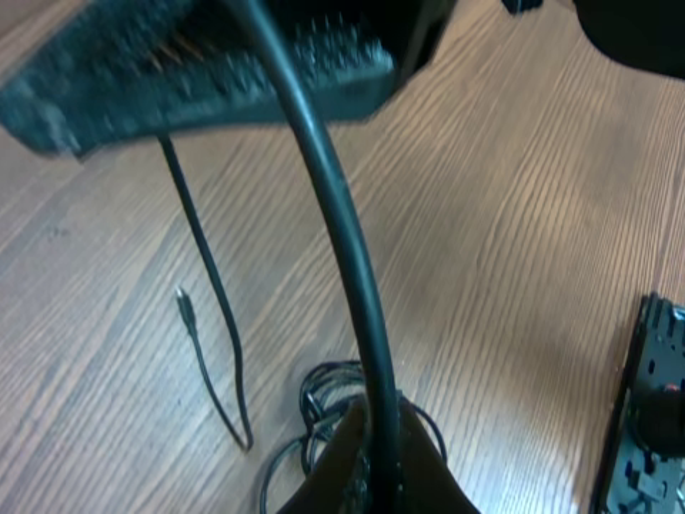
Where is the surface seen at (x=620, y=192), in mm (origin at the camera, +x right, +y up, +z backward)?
(363, 85, -573)

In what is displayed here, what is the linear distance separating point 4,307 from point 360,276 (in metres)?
0.444

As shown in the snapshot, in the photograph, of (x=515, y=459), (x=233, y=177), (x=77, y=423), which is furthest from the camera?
(x=233, y=177)

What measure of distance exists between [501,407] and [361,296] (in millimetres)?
433

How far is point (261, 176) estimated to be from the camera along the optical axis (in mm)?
495

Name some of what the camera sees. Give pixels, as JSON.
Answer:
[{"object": "black cable", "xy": [351, 249]}]

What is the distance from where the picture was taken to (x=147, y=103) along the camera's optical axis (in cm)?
9.1

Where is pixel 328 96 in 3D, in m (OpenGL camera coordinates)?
(-0.003, 0.038, -0.111)

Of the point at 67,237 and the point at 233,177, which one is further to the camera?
the point at 233,177

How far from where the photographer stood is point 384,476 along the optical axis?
0.233 feet

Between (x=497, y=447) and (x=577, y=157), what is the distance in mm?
382

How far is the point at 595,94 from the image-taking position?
62.9 centimetres

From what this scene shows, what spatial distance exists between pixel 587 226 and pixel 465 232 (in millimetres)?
166

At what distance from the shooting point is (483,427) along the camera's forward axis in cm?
43.8

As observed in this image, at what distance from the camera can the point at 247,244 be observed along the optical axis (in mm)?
465

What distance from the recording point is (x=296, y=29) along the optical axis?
107 millimetres

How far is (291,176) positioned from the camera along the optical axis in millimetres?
501

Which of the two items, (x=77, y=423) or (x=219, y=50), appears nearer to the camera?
(x=219, y=50)
